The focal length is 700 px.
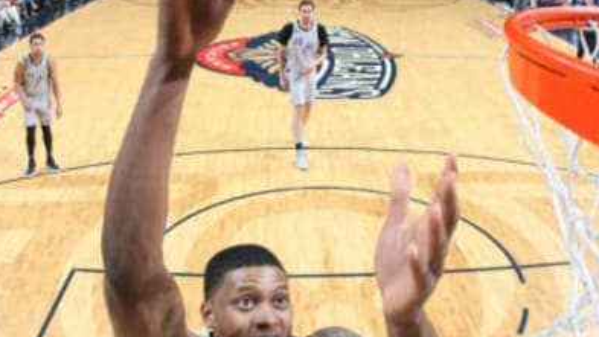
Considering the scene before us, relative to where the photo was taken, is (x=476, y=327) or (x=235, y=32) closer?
(x=476, y=327)

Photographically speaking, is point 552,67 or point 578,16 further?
point 578,16

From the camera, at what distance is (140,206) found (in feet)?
3.85

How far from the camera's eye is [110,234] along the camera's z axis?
1.17 m

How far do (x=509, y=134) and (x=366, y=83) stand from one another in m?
2.72

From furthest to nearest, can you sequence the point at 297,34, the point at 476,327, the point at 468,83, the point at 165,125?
the point at 468,83
the point at 297,34
the point at 476,327
the point at 165,125

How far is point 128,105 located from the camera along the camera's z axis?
9692 mm

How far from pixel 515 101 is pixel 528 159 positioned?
545cm

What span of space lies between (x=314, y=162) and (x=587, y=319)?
4.73 metres

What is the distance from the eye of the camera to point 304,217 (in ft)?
21.3

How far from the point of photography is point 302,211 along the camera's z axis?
662cm

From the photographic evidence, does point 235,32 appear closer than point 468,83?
No

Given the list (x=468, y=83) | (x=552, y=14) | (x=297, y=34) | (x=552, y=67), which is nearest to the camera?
(x=552, y=67)

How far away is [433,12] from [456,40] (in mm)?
3198

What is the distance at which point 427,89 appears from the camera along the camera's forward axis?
10698mm

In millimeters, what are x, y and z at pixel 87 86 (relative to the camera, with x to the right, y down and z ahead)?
(-3256, -1265, 10615)

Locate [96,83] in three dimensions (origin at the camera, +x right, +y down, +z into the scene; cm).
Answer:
(-316, -133, 1077)

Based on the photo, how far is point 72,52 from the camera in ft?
41.6

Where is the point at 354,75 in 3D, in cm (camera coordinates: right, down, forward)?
(88, -150, 1131)

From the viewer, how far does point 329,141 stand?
8.40 metres

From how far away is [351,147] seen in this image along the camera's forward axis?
8.22 meters

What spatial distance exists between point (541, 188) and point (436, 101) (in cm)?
303

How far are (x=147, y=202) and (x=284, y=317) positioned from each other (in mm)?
566
